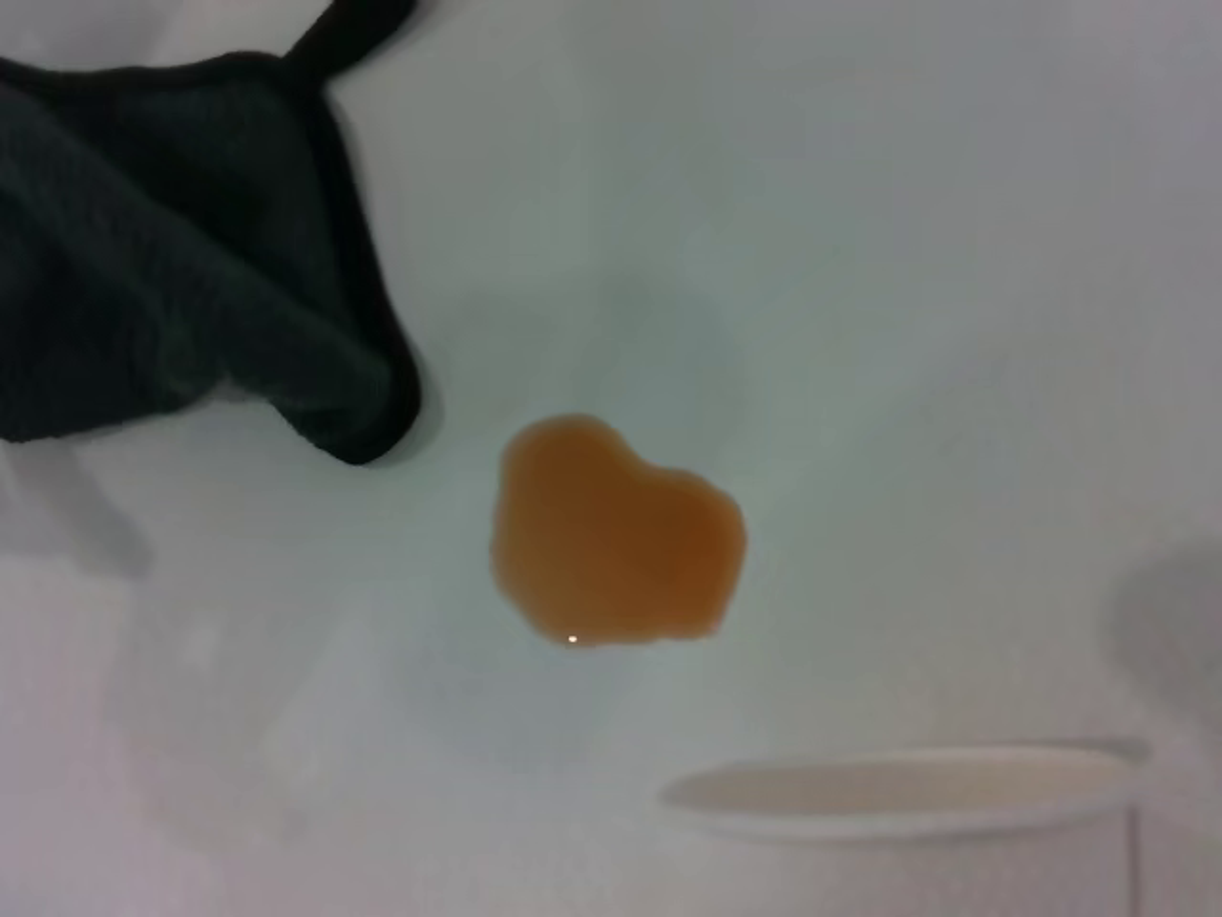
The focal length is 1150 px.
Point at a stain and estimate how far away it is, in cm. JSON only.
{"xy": [617, 549], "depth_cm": 23.3}
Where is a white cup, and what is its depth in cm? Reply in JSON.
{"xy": [999, 830], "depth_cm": 20.8}
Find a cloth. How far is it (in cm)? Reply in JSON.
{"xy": [188, 247], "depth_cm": 23.6}
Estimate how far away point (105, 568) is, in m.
0.251
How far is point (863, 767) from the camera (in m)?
0.215
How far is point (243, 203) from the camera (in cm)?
25.1
